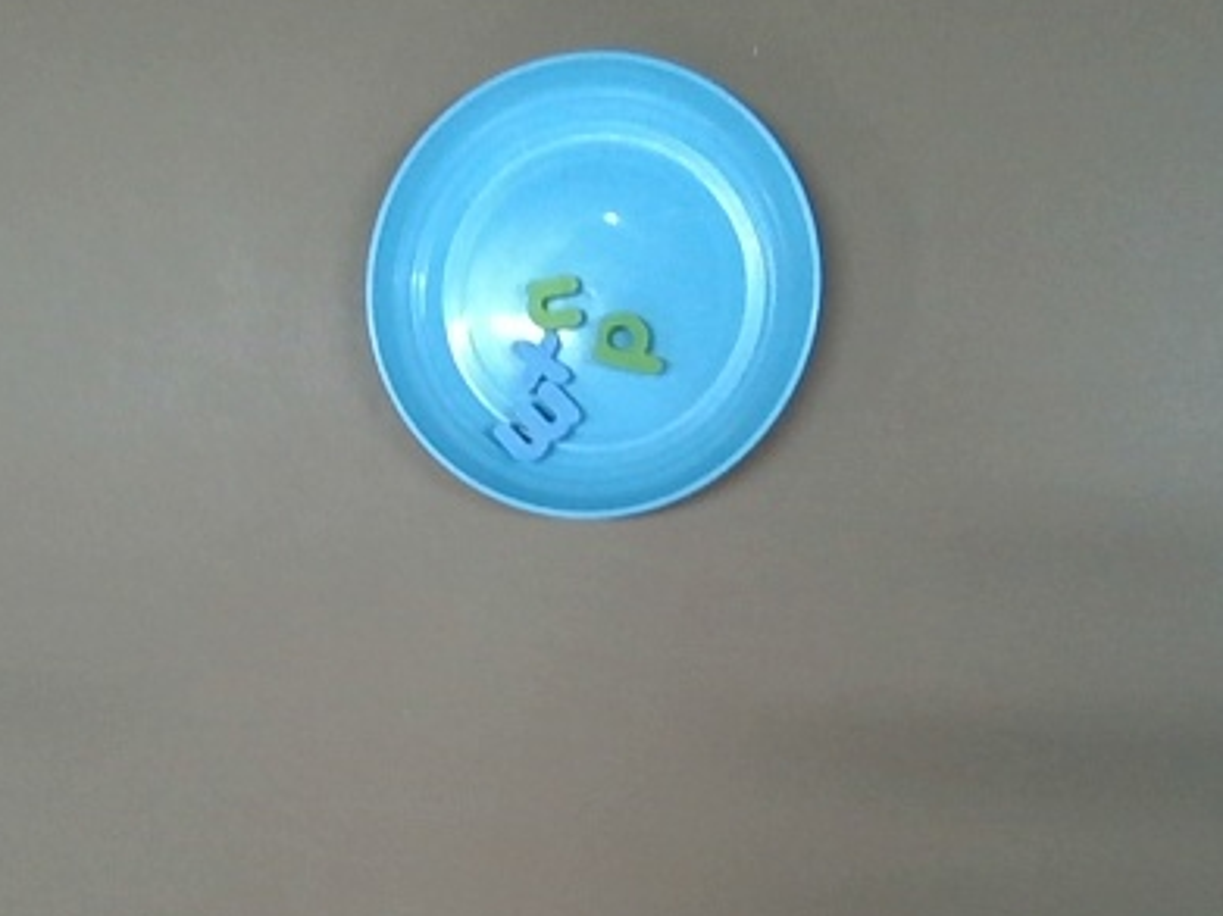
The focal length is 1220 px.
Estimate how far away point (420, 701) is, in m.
0.598
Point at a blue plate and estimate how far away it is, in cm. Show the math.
Pixel: (592, 257)
Endpoints: (594, 54), (594, 517)
Span in pixels = 517 − 54 = 463 px
Real span ≈ 19.9 cm
Distance = focal length × real span / span in pixels = 1220 × 19.9 / 463 = 52.4 cm
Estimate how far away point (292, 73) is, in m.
0.561
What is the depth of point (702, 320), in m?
0.542
